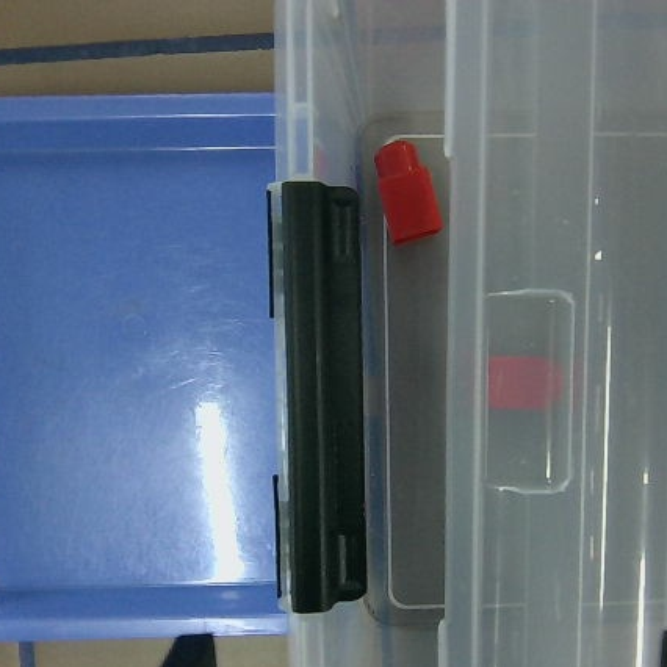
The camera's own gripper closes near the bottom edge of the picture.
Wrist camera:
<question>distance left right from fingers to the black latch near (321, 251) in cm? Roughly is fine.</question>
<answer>4 cm to the left</answer>
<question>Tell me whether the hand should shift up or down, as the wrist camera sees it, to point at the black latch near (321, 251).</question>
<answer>up</answer>
